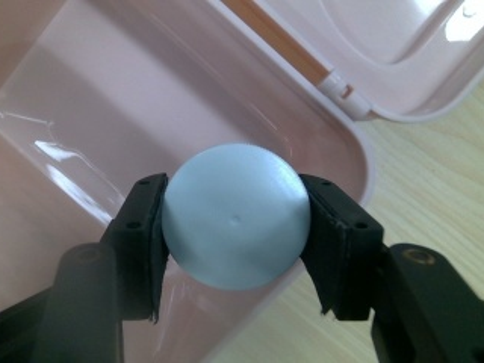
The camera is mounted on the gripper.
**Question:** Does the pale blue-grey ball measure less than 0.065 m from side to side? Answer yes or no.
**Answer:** Yes

